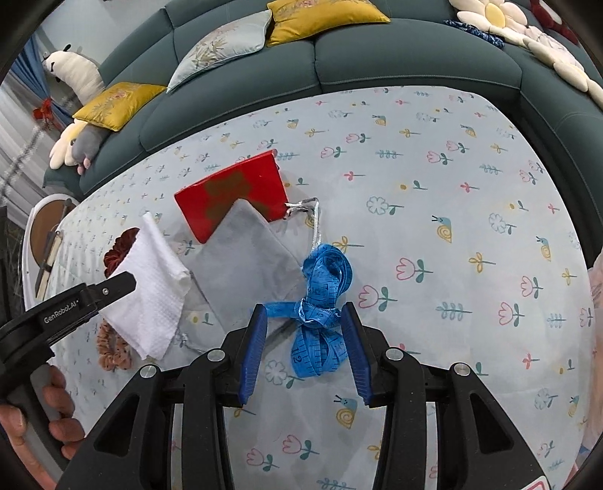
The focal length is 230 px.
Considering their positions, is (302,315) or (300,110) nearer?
(302,315)

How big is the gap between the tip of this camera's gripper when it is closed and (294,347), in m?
0.020

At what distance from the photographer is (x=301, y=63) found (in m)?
0.498

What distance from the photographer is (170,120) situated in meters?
0.619

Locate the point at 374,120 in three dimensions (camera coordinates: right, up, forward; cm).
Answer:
(7.4, 13.8, 20.6)

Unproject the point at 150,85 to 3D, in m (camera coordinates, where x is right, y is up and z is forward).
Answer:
(-0.845, 0.928, 0.828)

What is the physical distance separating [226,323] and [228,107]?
26.52 inches

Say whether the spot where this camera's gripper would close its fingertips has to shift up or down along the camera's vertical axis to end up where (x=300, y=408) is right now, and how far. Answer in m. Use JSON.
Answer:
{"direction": "down", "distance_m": 0.059}

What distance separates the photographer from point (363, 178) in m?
0.178

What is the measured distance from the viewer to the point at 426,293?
0.129 meters

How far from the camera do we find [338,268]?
0.438 ft

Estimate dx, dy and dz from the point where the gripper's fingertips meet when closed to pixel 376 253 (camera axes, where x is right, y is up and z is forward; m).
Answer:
(0.047, 0.037, 0.021)

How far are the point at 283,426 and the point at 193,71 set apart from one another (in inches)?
38.85

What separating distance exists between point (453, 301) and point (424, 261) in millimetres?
32

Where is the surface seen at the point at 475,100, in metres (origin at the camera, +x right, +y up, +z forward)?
(0.217, 0.193, 0.186)

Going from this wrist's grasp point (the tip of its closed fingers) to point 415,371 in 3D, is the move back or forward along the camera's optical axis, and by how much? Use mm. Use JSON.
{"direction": "back", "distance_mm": 60}

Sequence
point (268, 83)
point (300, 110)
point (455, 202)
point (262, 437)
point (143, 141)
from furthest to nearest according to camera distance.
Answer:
point (143, 141) → point (268, 83) → point (300, 110) → point (455, 202) → point (262, 437)

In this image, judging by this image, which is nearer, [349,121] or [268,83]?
[349,121]

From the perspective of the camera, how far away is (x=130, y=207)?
281mm

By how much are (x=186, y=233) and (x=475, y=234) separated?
25.2 cm

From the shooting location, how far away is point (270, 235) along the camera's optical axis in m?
0.168

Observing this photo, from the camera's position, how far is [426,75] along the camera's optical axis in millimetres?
435

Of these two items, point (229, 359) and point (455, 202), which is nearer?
point (229, 359)

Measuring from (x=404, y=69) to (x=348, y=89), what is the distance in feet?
0.572

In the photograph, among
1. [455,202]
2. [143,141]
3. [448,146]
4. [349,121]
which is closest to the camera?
[455,202]

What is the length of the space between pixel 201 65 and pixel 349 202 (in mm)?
855

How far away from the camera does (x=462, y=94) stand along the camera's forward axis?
0.195m
